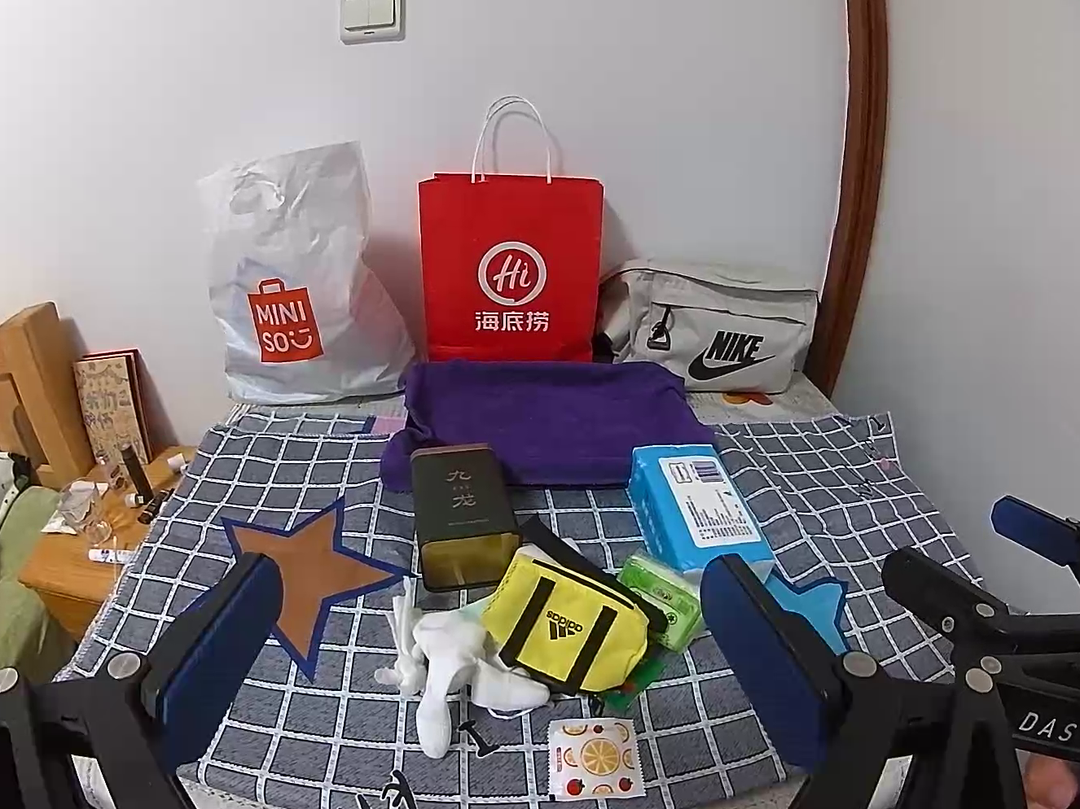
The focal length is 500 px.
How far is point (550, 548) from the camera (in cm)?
37.0
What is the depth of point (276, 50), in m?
0.53
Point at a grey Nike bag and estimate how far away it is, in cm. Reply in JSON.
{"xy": [713, 330], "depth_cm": 64.7}
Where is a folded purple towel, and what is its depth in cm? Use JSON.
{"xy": [550, 420], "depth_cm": 61.6}
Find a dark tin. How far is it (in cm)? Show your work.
Position in the image: (461, 513)
Edges: (414, 521), (514, 515)
Size in the image = √((514 − 414)² + (521 − 515)²) = 100 px
Actual size ≈ 7.9 cm
Depth = focal length × actual size / size in the image = 500 × 7.9 / 100 = 39.5 cm
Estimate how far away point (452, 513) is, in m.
0.39
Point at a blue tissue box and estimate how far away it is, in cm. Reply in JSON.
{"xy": [697, 509], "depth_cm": 40.1}
